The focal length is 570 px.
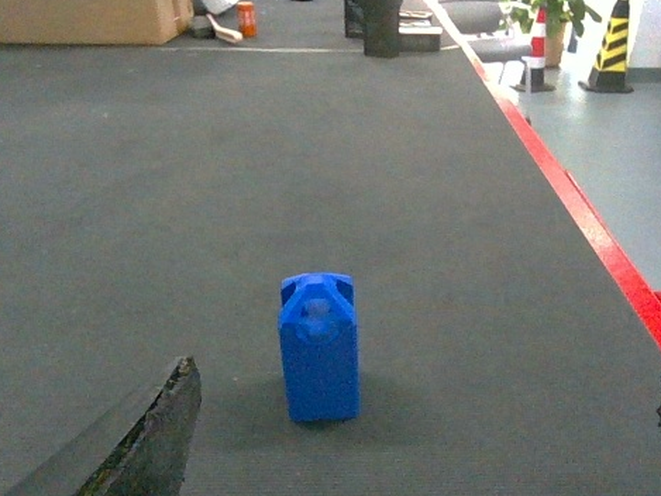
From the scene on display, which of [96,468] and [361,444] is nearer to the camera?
[96,468]

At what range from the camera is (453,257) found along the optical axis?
1.771ft

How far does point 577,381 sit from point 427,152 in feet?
1.52

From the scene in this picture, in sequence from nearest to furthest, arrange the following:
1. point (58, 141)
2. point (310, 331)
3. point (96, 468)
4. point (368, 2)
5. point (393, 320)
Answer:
1. point (96, 468)
2. point (310, 331)
3. point (393, 320)
4. point (58, 141)
5. point (368, 2)

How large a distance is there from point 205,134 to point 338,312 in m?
0.61

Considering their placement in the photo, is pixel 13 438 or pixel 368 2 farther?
pixel 368 2

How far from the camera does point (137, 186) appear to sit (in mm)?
706

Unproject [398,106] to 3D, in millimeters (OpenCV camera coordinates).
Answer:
(116, -243, 961)

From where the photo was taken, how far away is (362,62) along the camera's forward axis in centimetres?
122.7

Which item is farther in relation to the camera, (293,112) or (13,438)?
(293,112)

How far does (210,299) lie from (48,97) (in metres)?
0.75

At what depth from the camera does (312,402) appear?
0.35m

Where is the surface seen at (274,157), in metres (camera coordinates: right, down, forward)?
(-0.077, -0.125, 0.785)

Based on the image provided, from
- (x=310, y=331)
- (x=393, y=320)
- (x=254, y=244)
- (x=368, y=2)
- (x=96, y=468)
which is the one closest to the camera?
(x=96, y=468)

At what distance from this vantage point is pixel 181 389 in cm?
9.2

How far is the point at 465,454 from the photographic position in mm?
334

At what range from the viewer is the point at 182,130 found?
0.88 meters

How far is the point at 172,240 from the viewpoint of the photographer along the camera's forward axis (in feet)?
1.91

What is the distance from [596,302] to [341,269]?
0.741 ft

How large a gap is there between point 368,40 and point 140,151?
2.210ft

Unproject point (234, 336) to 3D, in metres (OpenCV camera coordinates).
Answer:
(-0.074, 0.069, 0.443)

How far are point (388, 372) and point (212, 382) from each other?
4.86 inches

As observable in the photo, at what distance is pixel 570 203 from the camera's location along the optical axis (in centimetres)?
63.8
